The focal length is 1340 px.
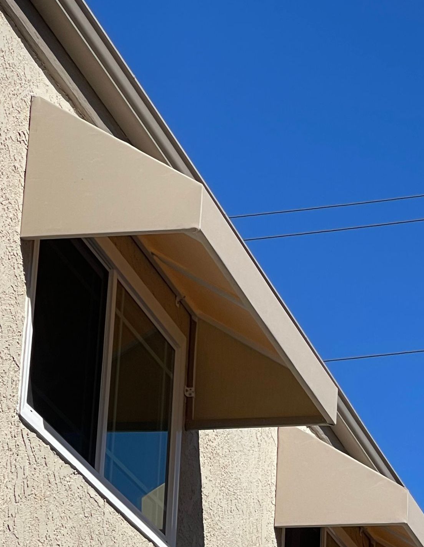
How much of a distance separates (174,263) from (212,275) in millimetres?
332

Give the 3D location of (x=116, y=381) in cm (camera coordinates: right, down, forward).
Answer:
(-50, 56, 698)

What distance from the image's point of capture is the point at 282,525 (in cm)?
929

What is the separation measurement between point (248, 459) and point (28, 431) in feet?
10.9

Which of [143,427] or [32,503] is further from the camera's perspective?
[143,427]

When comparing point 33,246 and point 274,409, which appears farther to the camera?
point 274,409

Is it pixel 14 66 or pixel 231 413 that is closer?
pixel 14 66

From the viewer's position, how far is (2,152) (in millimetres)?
6139

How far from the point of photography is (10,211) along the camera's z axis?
20.0 ft

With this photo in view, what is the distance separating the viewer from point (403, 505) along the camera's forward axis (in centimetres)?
926

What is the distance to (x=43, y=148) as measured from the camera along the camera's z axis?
6376 mm

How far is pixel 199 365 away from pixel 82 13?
2317 mm

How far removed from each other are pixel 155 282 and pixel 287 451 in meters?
2.55

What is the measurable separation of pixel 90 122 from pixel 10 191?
40.3 inches

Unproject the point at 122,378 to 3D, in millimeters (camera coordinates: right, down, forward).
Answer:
(-474, 558, 7082)

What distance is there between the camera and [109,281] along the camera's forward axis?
701 cm

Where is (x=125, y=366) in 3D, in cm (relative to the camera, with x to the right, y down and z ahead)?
(-46, 50, 714)

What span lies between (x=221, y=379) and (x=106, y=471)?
126 centimetres

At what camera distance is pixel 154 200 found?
6.18 meters

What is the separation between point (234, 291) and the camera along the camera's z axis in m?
6.85

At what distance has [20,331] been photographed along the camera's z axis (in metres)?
6.01
